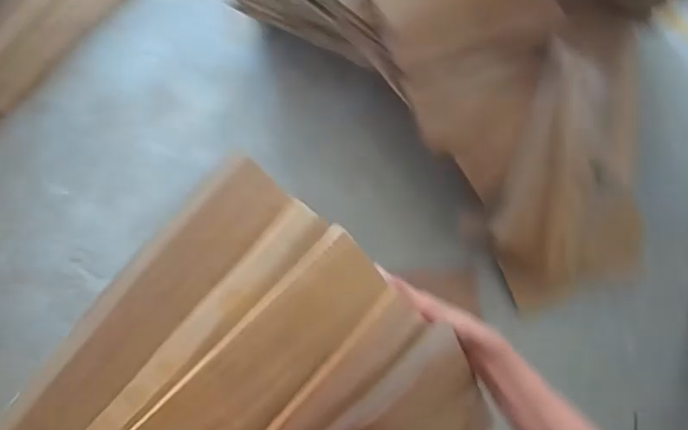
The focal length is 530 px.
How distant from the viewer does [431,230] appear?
1.537 meters

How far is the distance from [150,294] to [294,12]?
91.2cm

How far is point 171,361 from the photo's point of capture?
1.445 ft

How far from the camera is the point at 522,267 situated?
1300 millimetres

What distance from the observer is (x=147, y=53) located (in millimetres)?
1454

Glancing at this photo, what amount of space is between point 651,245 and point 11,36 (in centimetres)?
201.7

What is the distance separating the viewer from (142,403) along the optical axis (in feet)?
1.394

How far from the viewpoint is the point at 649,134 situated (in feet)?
4.206

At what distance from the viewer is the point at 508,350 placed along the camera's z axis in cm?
49.6

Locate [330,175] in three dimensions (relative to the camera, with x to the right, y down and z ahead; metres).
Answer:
(-0.037, -0.112, 1.523)

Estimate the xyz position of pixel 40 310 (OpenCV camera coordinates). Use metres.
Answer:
(-0.840, 0.267, 1.296)

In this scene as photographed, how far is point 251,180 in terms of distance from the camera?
506 millimetres

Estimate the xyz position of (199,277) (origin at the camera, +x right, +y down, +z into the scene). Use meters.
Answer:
(-0.134, 0.059, 0.481)

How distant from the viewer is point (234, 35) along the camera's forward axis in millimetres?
1484
